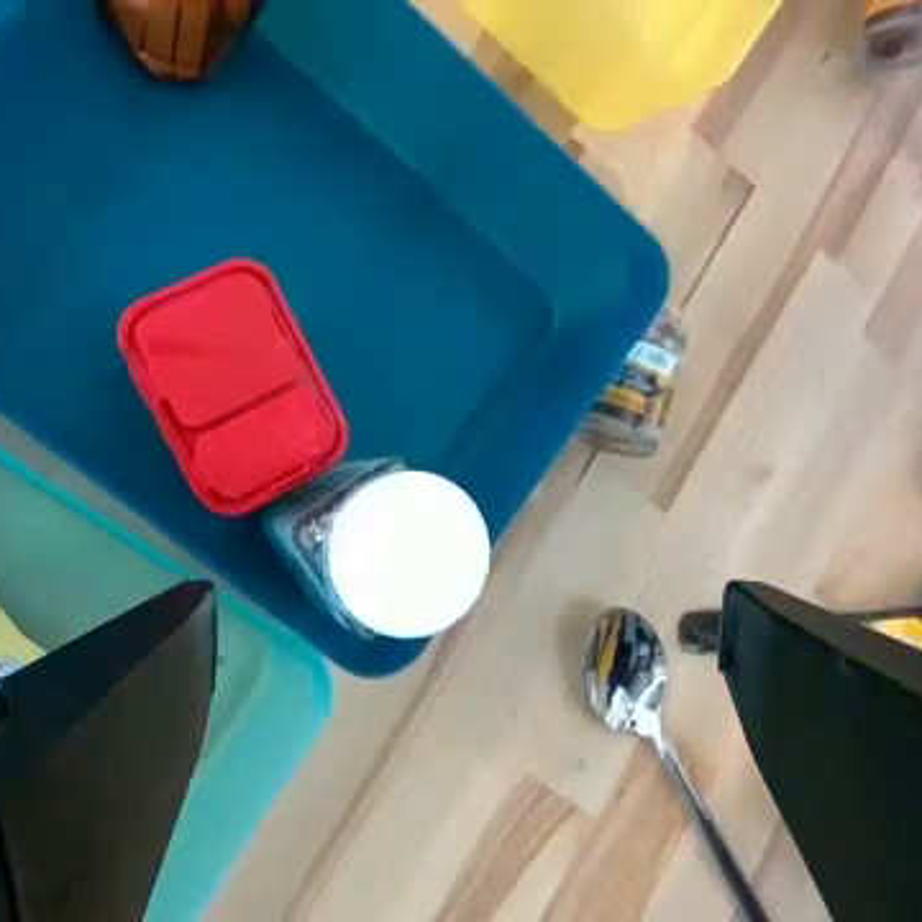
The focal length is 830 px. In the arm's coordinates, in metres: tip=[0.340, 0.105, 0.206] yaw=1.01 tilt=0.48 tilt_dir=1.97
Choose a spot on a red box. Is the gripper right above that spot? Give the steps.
Red box: at (231, 385)
Where the gripper would land: (315, 558)
Error right in the picture ≈ -0.022 m
Error up in the picture ≈ 0.048 m
Picture right, in the arm's axes = (cos(yaw), sin(yaw)) = (cos(1.01), sin(1.01)) = (0.532, 0.847)
Picture up, in the arm's axes = (-sin(yaw), cos(yaw)) = (-0.847, 0.532)
Move = error right × picture right + error up × picture up = -0.022 × (0.532, 0.847) + 0.048 × (-0.847, 0.532) = (-0.052, 0.007) m
New position = tip + move = (0.340, 0.105) + (-0.052, 0.007) = (0.288, 0.112) m
Distance to move = √((-0.052)² + 0.007²) = 0.052 m
Lined up (within 0.02 m)? 0.052 ≥ 0.02, so no
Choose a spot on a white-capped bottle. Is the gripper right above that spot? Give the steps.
White-capped bottle: at (393, 549)
Where the gripper would land: (315, 558)
Error right in the picture ≈ 0.019 m
Error up in the picture ≈ 0.002 m
Picture right, in the arm's axes = (cos(yaw), sin(yaw)) = (cos(1.01), sin(1.01)) = (0.532, 0.847)
Picture up, in the arm's axes = (-sin(yaw), cos(yaw)) = (-0.847, 0.532)
Move = error right × picture right + error up × picture up = 0.019 × (0.532, 0.847) + 0.002 × (-0.847, 0.532) = (0.008, 0.017) m
New position = tip + move = (0.340, 0.105) + (0.008, 0.017) = (0.348, 0.122) m
Distance to move = √(0.008² + 0.017²) = 0.019 m
Lined up (within 0.02 m)? 0.019 < 0.02, so yes
